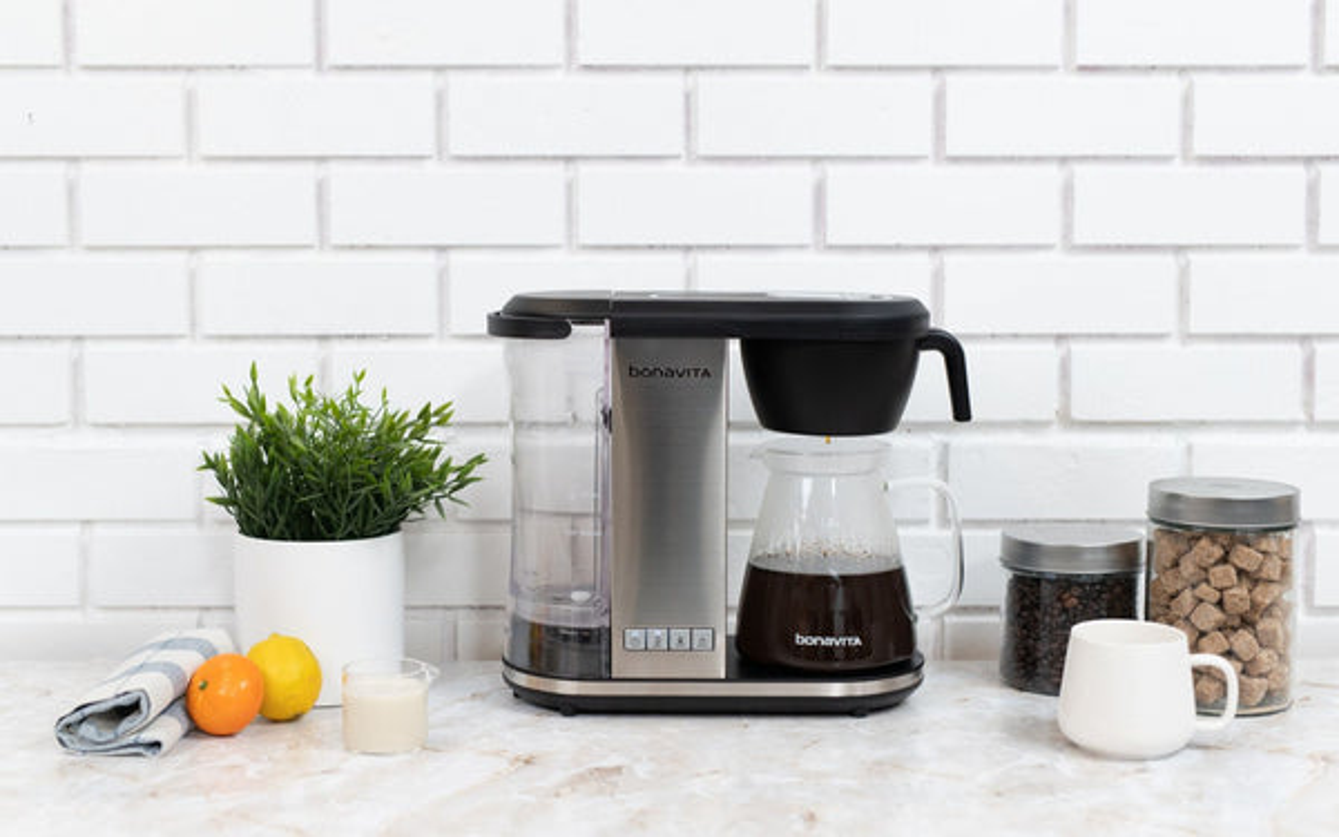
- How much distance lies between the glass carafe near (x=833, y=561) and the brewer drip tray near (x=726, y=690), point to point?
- roughly 12.4 cm
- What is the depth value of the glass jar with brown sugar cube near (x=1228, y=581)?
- Close to 172.9 cm.
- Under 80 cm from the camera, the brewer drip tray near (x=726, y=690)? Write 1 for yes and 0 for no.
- 0
